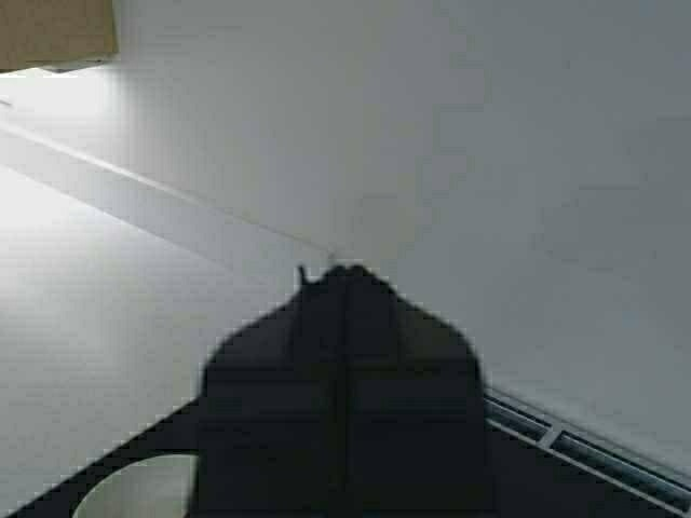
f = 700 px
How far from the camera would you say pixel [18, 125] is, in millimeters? I'd estimate 1430 millimeters.
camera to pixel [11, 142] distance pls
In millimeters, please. The depth is 1478 millimeters.
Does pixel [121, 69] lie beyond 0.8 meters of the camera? Yes.
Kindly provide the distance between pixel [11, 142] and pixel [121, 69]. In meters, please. Roughly 0.504 meters in a straight line.
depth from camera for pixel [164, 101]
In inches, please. 42.9 inches.
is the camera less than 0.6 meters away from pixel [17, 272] No.
